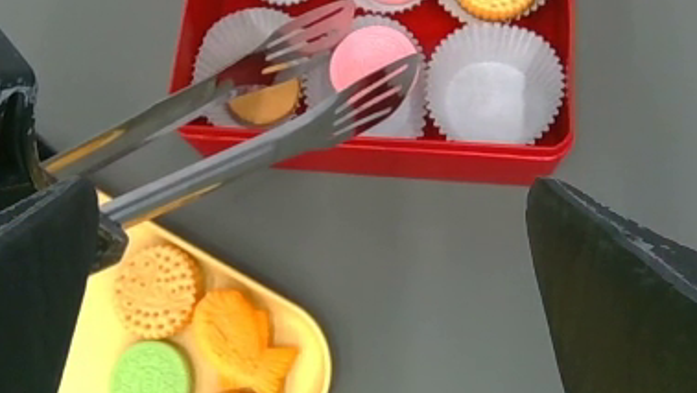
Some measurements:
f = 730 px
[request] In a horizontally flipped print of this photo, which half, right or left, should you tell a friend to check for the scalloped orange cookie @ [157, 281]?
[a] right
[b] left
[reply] a
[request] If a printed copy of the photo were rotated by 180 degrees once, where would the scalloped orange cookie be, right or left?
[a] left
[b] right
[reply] b
